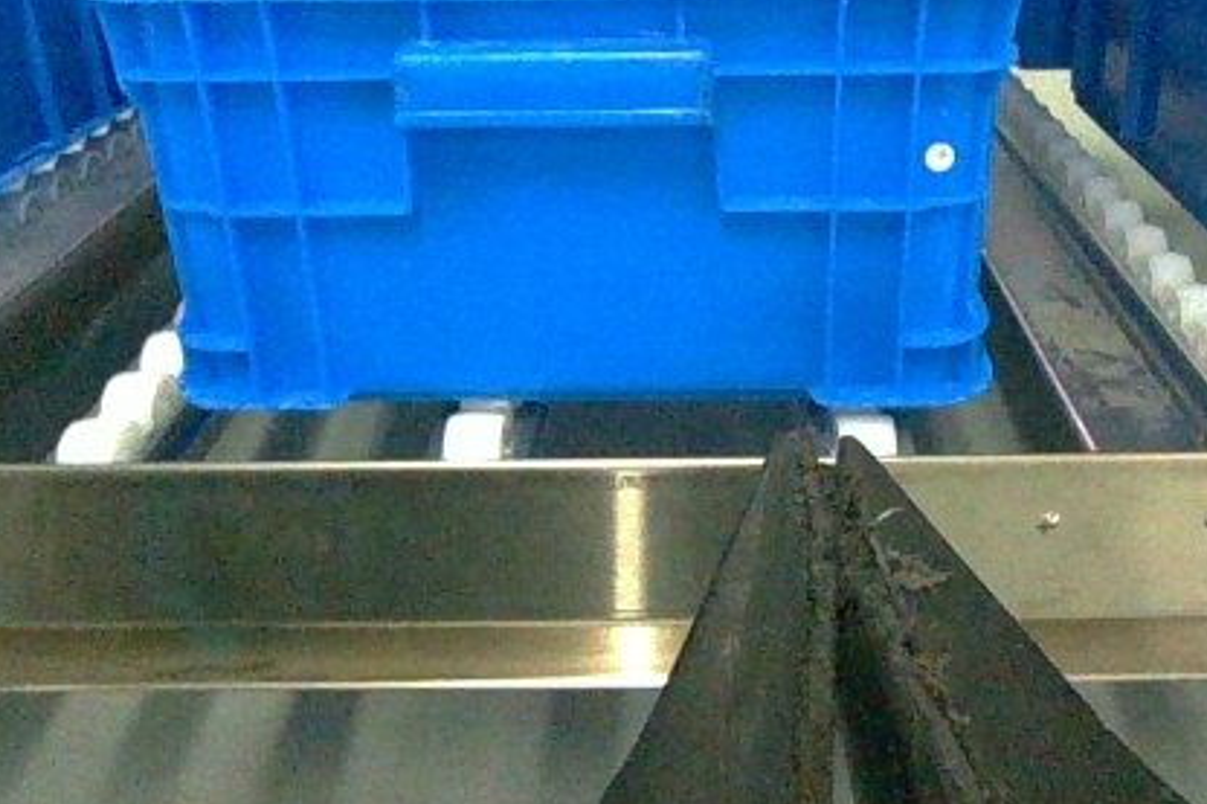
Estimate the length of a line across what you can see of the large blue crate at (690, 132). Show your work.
Physical span ≈ 29.2 cm
Opposite edges: (146, 132), (990, 132)
Apparent span = 990 − 146 = 844 px
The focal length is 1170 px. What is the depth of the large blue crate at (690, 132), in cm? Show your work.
Depth = focal length × physical span ÷ apparent span = 1170 × 29.2 ÷ 844 = 40.5 cm
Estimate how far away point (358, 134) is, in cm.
39.8
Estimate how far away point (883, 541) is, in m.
0.083
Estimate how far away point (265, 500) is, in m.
0.382
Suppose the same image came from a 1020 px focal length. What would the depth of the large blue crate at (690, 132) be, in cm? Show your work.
Depth = focal length × physical span ÷ apparent span = 1020 × 29.2 ÷ 844 = 35.3 cm
